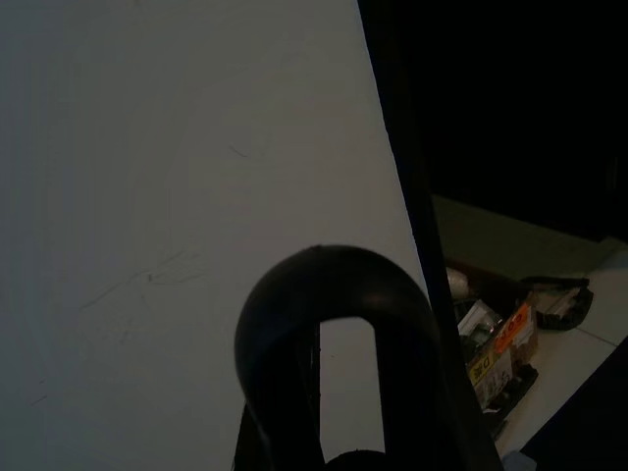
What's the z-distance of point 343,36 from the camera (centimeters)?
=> 35.4 cm, roughly.
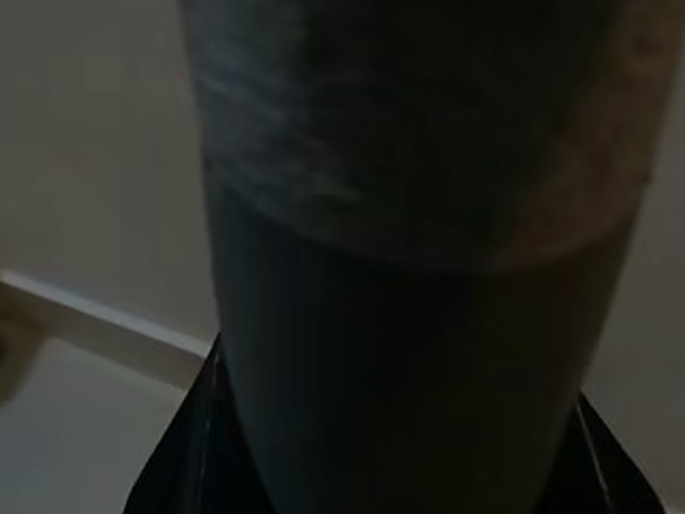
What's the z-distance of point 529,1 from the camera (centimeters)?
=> 4.9 cm, roughly.
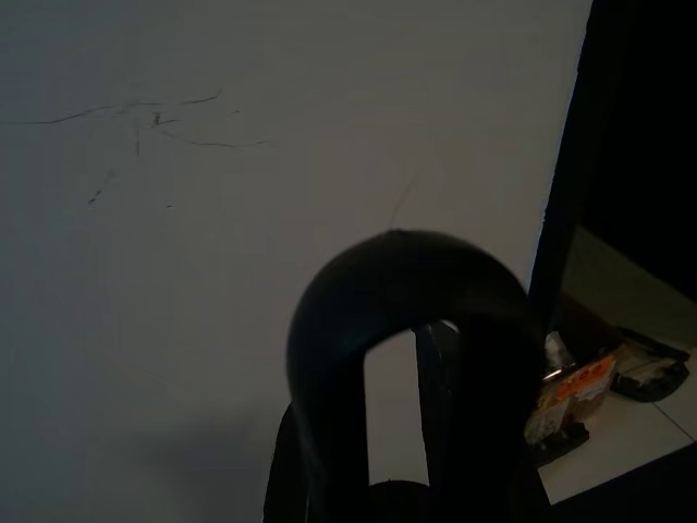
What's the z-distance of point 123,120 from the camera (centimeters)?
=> 23.8 cm, roughly.
